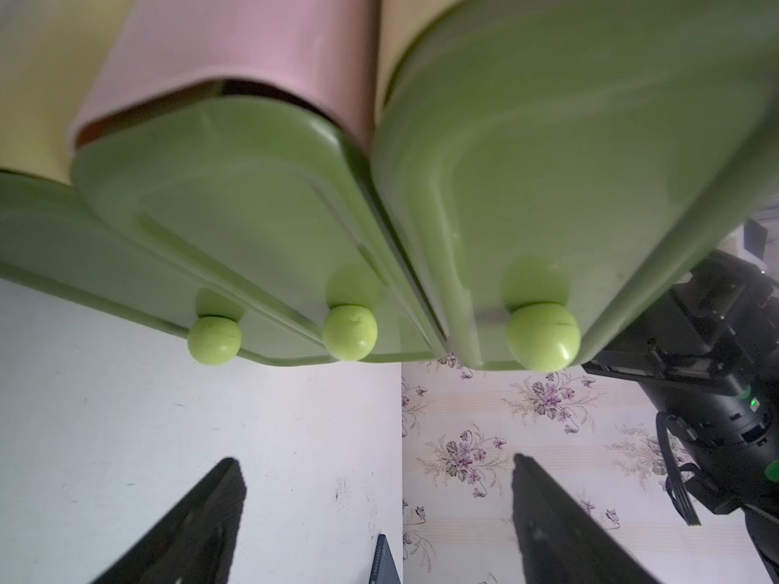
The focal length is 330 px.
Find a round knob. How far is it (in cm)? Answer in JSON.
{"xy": [211, 327], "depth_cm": 12.5}
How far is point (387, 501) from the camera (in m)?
0.51
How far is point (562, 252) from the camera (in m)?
0.07
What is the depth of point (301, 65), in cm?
5.2
